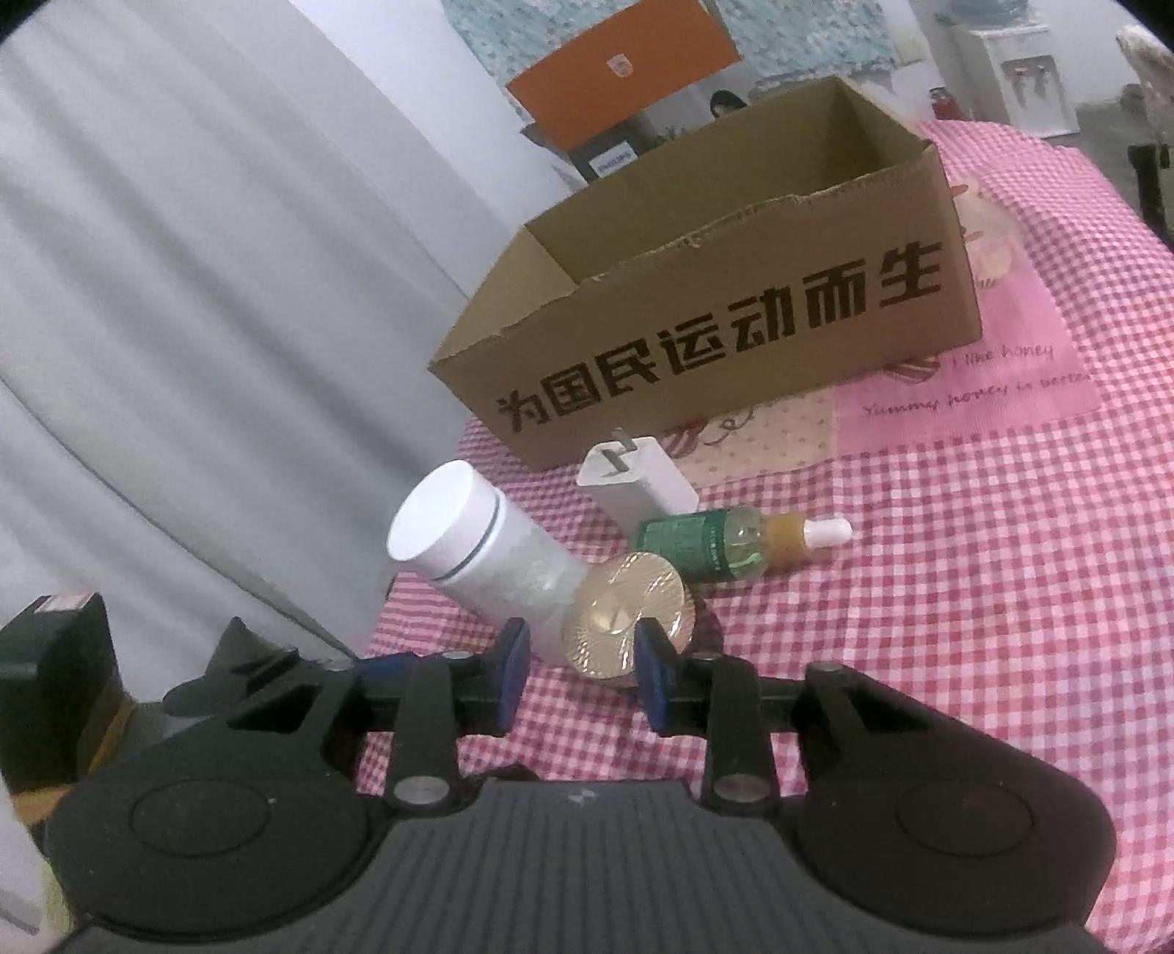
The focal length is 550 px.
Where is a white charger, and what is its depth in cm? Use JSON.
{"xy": [633, 481], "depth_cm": 24.0}
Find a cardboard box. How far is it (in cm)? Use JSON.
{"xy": [780, 249], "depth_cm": 20.6}
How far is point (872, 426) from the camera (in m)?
0.23
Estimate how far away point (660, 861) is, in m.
0.04
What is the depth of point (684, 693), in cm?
9.2
